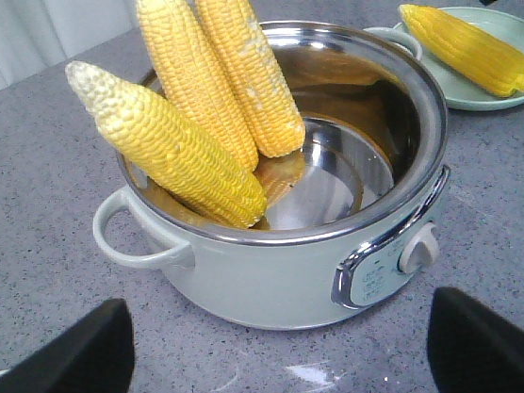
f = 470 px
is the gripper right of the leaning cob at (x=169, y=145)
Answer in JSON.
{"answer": true}
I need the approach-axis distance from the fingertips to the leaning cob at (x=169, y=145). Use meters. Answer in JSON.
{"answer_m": 0.171}
